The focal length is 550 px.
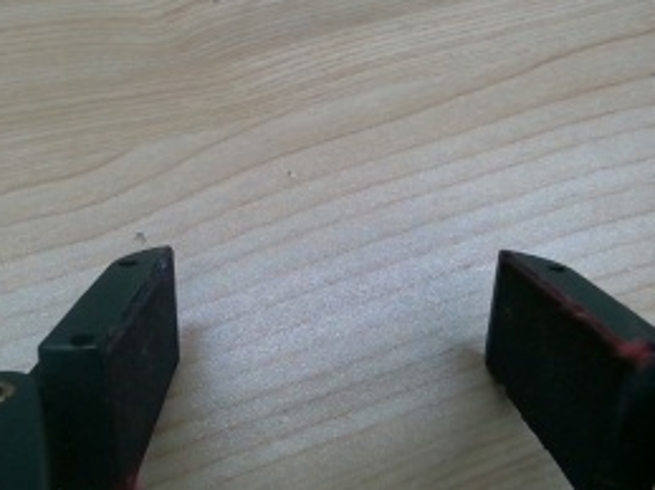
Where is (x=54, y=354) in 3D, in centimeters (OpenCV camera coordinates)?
(-3.6, 1.4, 6.9)

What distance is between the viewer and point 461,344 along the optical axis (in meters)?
0.15

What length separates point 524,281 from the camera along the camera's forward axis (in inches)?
4.30

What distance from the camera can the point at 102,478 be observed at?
0.07m

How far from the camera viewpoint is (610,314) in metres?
0.09

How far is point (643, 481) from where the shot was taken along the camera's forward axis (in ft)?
0.27

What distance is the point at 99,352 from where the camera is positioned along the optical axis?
2.70 inches

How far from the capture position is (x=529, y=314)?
4.17 inches

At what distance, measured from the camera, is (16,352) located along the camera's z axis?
0.13 meters

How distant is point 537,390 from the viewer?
103mm
